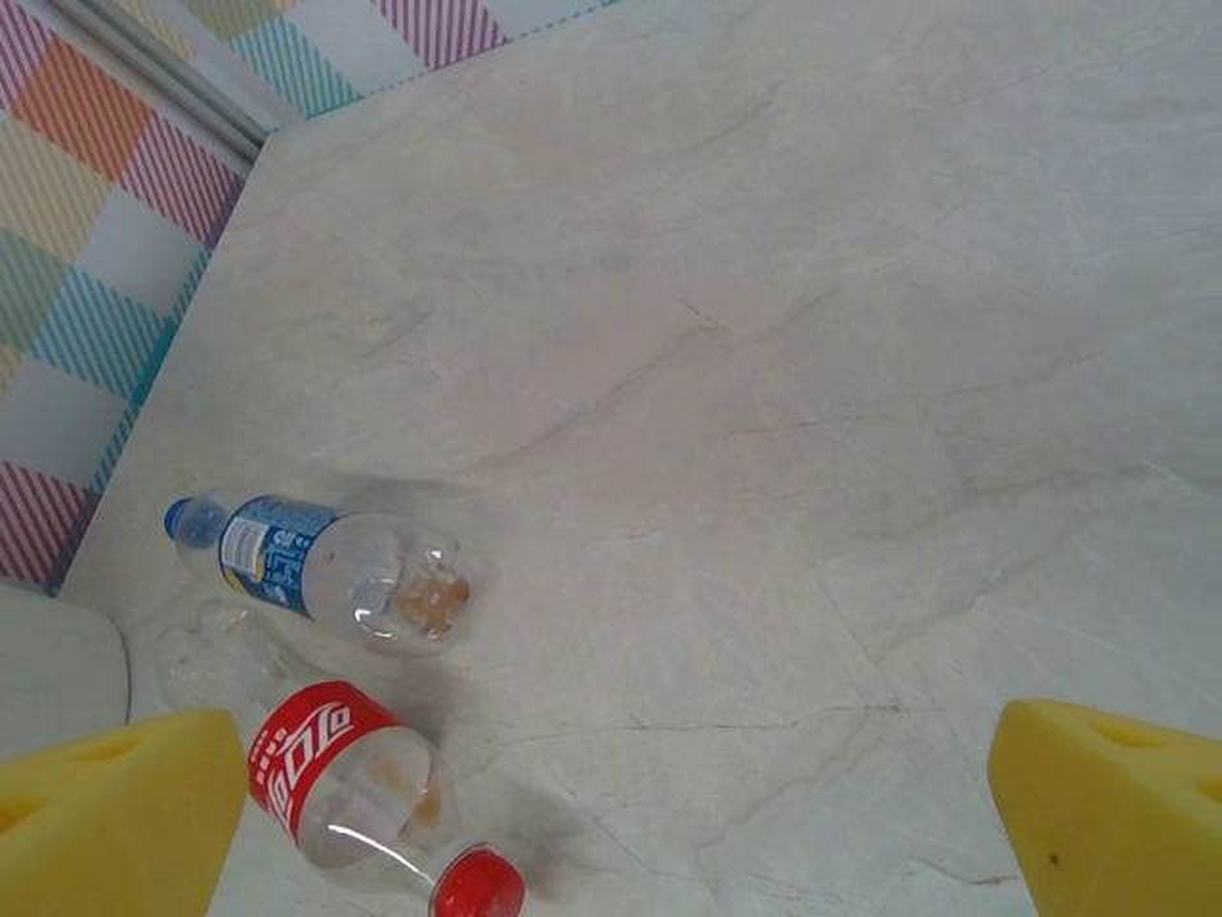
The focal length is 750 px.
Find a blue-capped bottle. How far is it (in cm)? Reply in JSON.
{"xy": [367, 574], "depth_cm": 32.3}
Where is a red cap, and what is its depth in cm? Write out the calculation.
Position in the image: (482, 887)
Endpoints: (440, 882), (524, 882)
Span in the image = 524 - 440 = 84 px
Physical span ≈ 3.0 cm
Distance = focal length × physical span / span in the image = 750 × 3.0 / 84 = 26.8 cm
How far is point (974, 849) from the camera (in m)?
0.225
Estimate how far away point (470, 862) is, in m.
0.265
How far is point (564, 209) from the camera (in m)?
0.444
